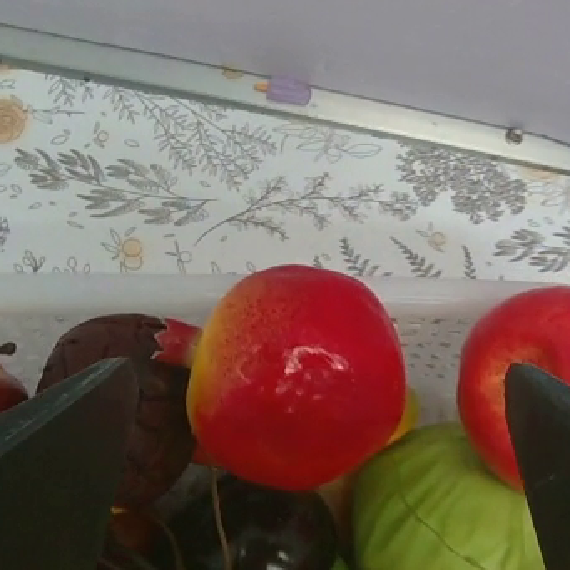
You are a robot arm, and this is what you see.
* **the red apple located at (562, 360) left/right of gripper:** right
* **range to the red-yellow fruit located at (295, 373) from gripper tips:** 1.8 inches
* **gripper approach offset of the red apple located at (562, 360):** 1.7 inches
